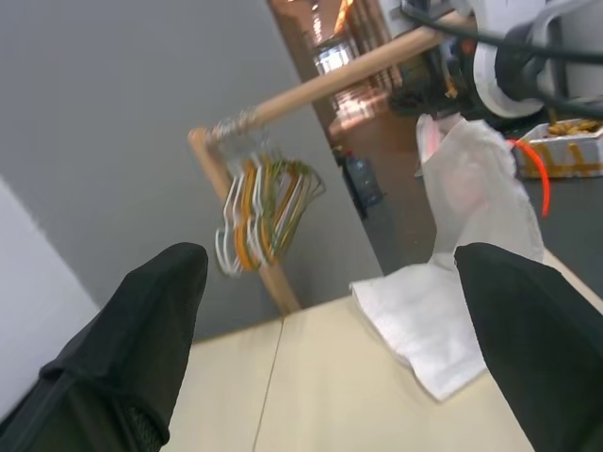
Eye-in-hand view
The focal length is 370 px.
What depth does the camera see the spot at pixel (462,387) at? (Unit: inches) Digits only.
14.0
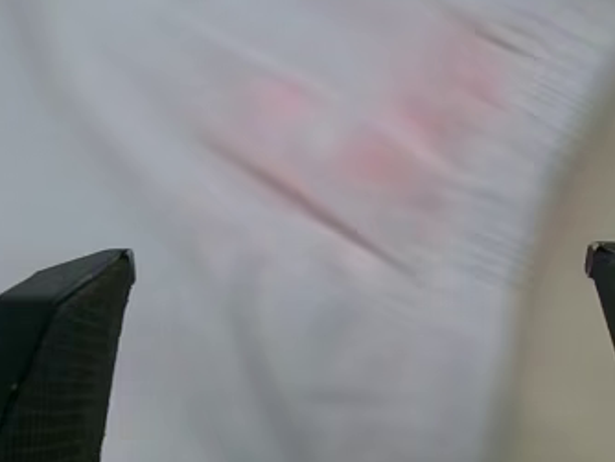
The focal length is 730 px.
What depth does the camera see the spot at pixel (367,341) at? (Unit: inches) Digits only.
8.1
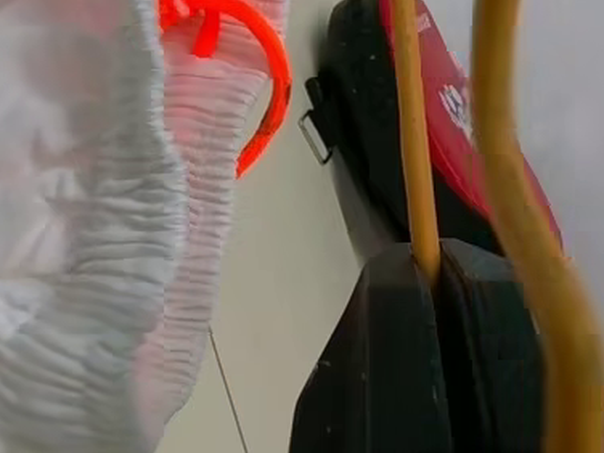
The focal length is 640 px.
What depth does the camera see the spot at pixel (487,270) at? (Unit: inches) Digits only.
2.9
